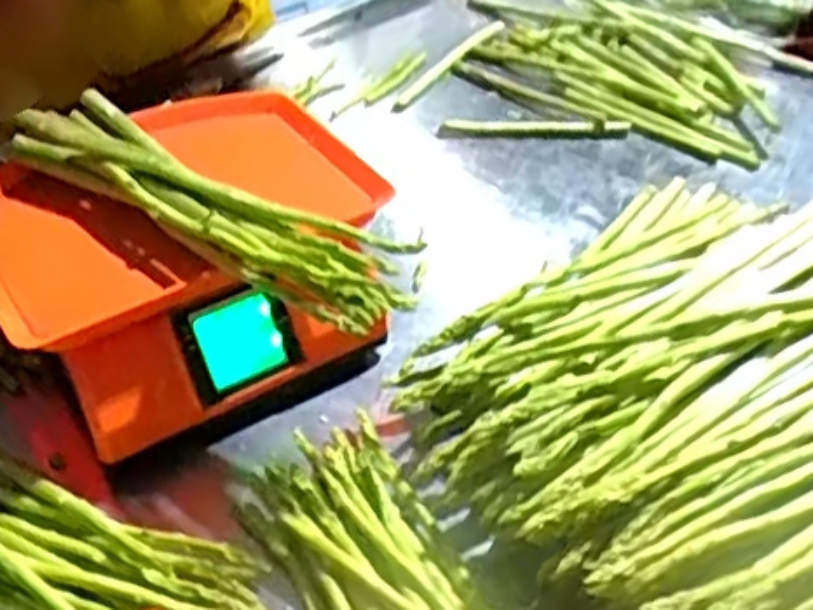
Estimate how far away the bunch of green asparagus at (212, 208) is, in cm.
71.0
